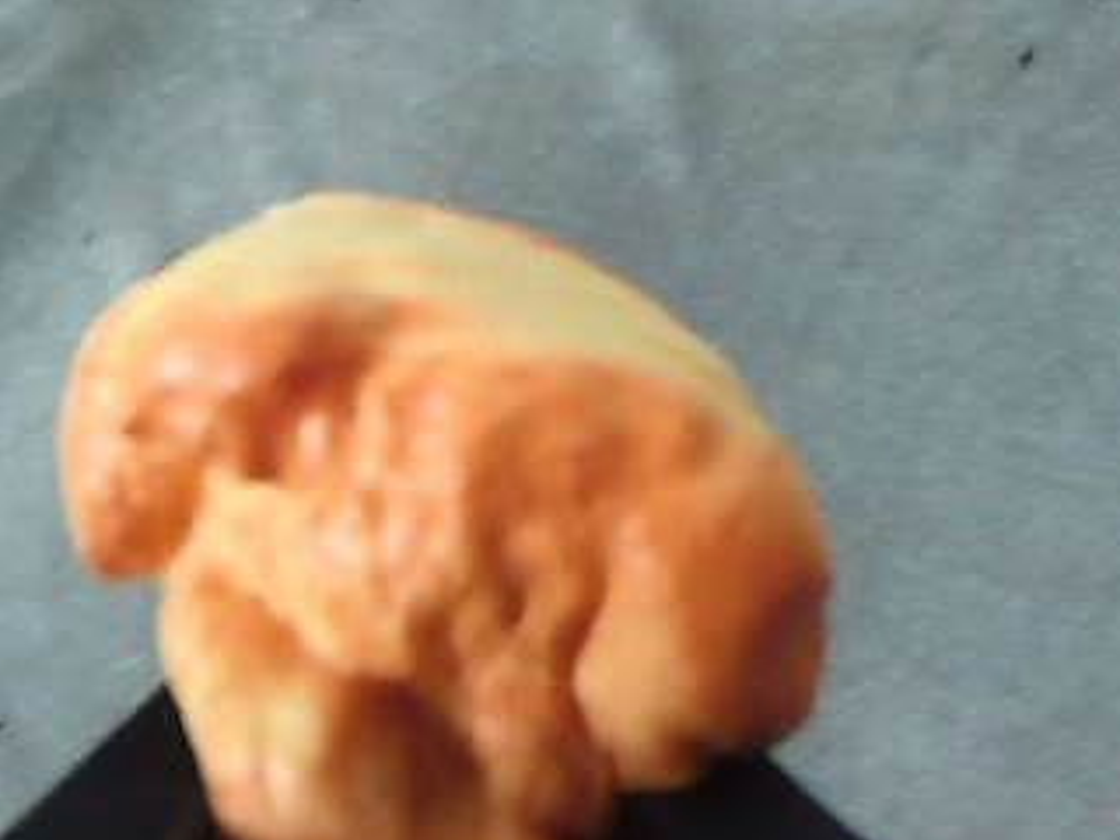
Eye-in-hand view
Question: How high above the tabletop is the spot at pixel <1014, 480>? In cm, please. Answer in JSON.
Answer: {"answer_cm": 0.0}

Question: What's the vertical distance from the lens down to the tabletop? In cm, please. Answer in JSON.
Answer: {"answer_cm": 31.4}

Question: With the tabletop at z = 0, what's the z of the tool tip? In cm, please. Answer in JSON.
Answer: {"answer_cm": 21.2}

